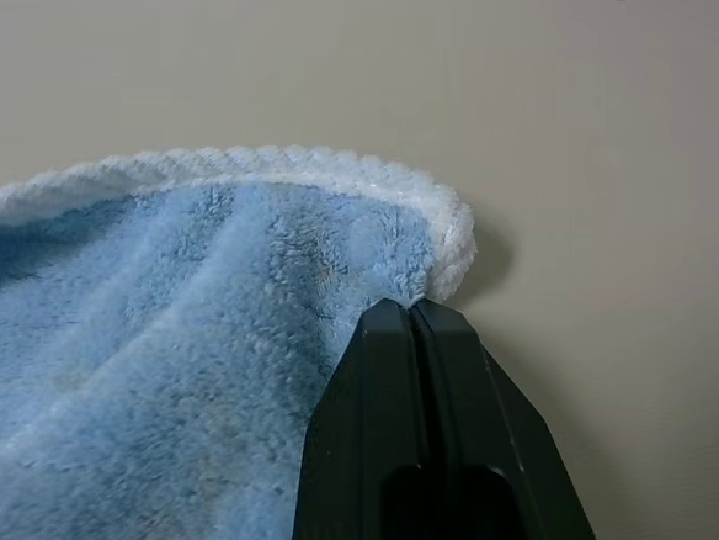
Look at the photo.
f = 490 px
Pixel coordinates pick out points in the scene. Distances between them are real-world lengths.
**how far the spot at pixel column 271, row 414 from the spot at pixel column 47, row 344
No need to be exact.**
approx. 5 cm

**How far is the towel at pixel column 209, row 290 from the spot at pixel column 260, row 529? No need to be exact.**
approx. 4 cm

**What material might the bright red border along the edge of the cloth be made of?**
The border along the edge of the cloth is white rather than red, and its exact material cannot be determined from the photograph.

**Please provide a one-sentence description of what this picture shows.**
A dark gripper is positioned at the edge of a soft blue cloth with white trim, which lies on a plain, light-coloured surface.

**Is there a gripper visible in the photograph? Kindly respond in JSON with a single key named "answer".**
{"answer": "yes"}

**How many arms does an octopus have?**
An octopus has eight arms.

